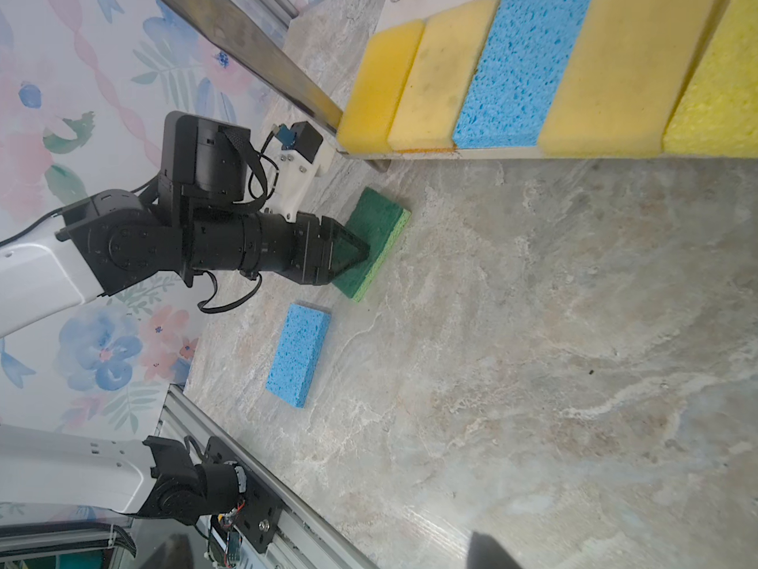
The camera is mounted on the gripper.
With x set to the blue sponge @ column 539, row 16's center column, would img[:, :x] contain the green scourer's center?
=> yes
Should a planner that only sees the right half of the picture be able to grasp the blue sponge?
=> yes
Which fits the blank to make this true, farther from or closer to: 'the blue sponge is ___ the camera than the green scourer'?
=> closer to
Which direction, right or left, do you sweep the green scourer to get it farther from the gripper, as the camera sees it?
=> right
